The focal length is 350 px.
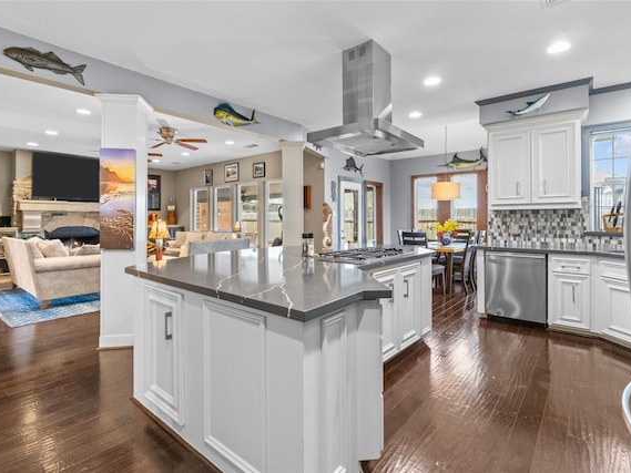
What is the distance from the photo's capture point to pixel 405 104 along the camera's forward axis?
4436 mm

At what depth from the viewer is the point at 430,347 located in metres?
3.19

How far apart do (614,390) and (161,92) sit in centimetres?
452

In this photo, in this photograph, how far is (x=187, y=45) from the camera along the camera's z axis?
290 cm

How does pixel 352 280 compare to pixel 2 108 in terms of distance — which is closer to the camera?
pixel 352 280

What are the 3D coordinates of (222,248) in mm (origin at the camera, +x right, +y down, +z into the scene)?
(-961, 126, 3564)

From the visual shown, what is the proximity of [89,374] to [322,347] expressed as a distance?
88.5 inches

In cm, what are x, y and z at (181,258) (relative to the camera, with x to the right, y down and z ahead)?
(-99, 16, 253)

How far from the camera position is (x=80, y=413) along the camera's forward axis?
2.05 meters

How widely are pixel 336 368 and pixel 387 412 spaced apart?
3.21 ft

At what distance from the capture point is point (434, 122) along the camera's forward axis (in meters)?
5.18

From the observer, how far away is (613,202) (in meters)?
3.89

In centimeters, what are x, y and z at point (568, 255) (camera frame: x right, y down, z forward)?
(248, 19, 352)

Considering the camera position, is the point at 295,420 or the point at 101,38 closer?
the point at 295,420

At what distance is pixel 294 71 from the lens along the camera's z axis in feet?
11.2

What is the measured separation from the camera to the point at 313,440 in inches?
48.7

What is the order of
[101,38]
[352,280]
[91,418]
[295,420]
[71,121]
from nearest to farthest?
[295,420] → [352,280] → [91,418] → [101,38] → [71,121]

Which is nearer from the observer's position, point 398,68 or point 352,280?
point 352,280

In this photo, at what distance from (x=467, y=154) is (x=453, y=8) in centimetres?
560

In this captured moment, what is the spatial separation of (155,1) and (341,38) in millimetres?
1364

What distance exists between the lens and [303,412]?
1.20 metres

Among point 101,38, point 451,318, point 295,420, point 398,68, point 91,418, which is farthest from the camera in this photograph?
point 451,318

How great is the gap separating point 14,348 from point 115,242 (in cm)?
129
